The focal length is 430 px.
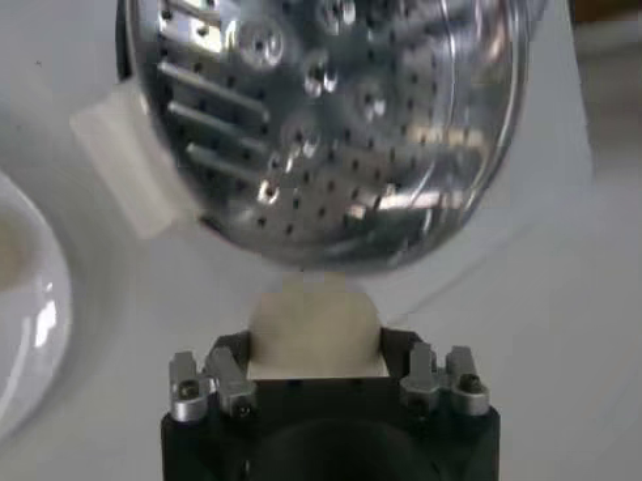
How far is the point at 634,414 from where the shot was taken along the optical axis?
0.67 metres

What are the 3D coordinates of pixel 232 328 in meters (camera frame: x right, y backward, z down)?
(-0.103, -0.495, 0.102)

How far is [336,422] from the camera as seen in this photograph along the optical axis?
13.4 cm

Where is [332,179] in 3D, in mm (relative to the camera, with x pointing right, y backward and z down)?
(10, -370, -52)

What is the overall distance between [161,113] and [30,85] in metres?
0.17

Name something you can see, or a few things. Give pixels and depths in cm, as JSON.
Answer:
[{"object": "perforated tray", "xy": [330, 126], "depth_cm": 36.2}]

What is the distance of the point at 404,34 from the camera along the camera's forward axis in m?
0.38

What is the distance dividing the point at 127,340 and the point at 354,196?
28.0 centimetres

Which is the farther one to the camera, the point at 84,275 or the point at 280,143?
the point at 84,275

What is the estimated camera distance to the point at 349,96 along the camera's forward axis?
1.203ft

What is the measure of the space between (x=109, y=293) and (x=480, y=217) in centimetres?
51.8

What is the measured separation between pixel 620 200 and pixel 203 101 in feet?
2.64

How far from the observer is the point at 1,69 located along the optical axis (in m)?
0.36

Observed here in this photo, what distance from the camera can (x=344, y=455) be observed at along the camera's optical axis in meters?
0.12

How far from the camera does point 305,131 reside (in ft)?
1.16

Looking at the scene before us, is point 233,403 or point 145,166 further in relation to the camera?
point 145,166

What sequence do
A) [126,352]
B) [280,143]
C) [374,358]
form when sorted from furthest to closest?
1. [126,352]
2. [280,143]
3. [374,358]

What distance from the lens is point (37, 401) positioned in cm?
39.0
